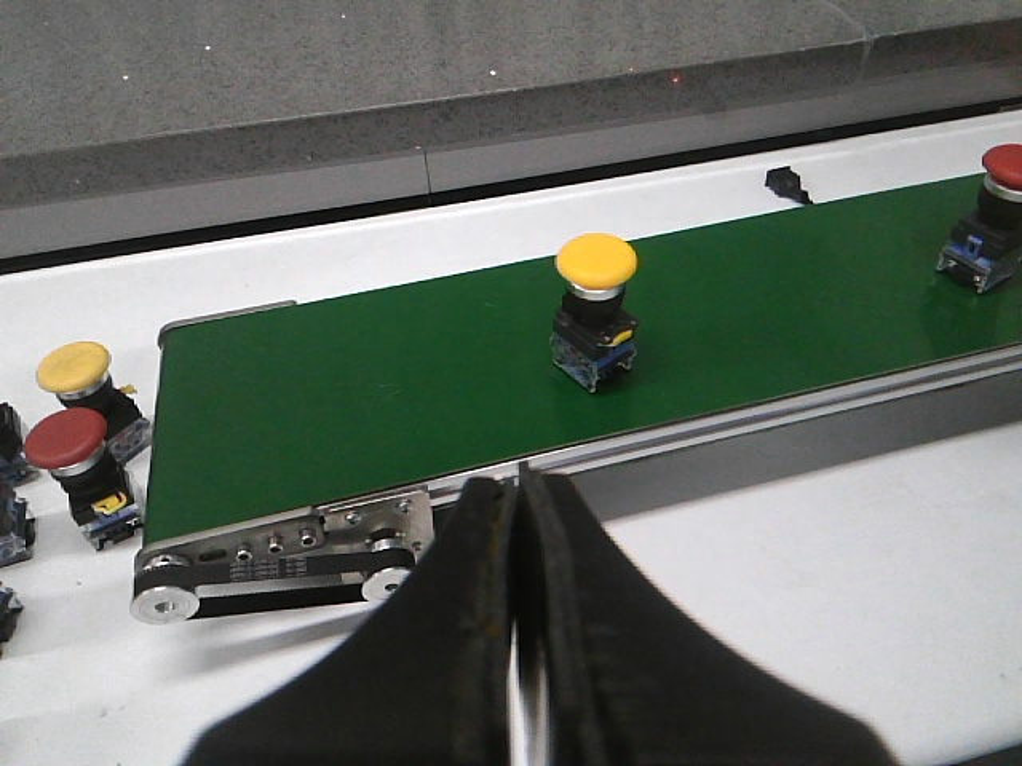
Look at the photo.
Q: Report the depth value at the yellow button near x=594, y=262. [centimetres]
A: 36.2 centimetres.
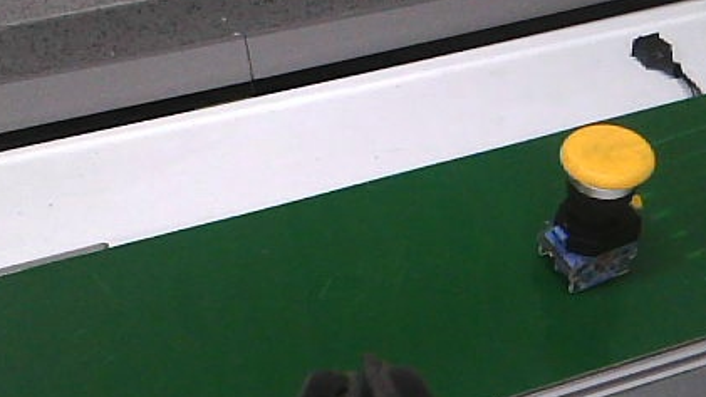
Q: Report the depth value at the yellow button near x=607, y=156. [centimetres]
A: 33.3 centimetres.
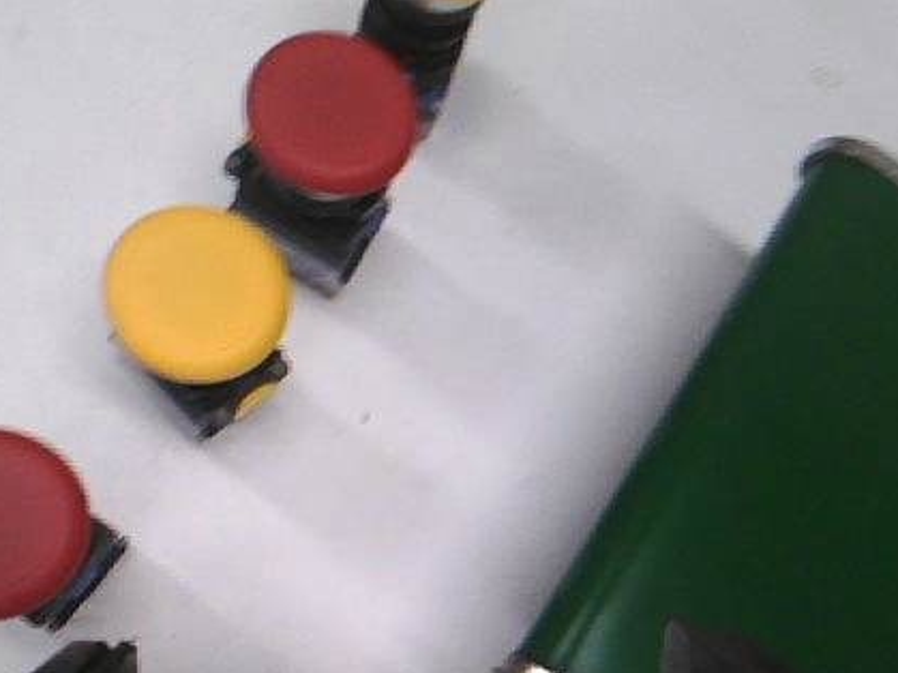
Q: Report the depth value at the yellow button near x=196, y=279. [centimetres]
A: 21.8 centimetres.
